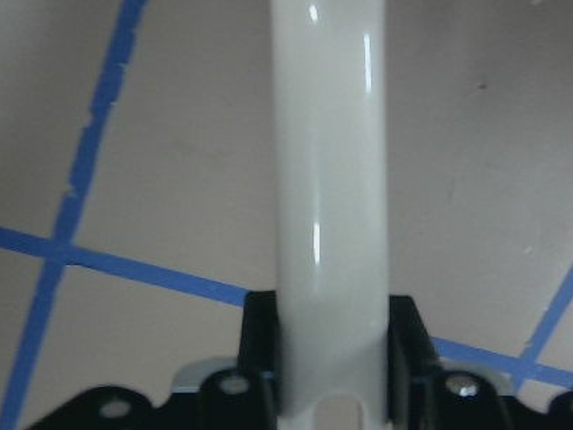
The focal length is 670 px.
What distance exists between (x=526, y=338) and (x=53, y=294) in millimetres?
234

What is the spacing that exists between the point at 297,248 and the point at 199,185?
0.157 m

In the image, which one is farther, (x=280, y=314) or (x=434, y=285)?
(x=434, y=285)

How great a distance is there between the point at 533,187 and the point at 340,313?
0.203 metres

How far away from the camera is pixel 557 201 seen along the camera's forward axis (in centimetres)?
31.7

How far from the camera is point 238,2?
0.262 meters

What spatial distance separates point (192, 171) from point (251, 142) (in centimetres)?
2.8

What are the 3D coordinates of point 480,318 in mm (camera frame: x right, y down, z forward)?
(97, 52, 340)

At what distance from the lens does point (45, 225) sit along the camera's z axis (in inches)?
11.48

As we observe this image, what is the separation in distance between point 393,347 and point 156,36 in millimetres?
172

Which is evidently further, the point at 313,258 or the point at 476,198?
the point at 476,198

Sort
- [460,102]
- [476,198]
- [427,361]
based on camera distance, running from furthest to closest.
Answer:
[476,198]
[460,102]
[427,361]

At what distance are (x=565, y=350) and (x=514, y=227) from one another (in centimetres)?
8.2

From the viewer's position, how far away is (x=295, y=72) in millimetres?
139

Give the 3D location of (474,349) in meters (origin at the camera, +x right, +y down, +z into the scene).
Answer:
(0.096, 0.068, 0.348)

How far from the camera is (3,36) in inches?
10.09

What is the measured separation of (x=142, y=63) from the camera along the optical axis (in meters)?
0.267

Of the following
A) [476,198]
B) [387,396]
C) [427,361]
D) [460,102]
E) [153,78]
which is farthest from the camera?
[476,198]

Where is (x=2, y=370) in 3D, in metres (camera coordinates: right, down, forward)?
(-0.134, 0.073, 0.319)

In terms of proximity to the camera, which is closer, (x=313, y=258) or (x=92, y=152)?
(x=313, y=258)

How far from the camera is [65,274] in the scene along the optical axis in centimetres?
30.3

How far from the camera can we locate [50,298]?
30.7 cm

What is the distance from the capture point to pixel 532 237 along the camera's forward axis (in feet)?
1.063
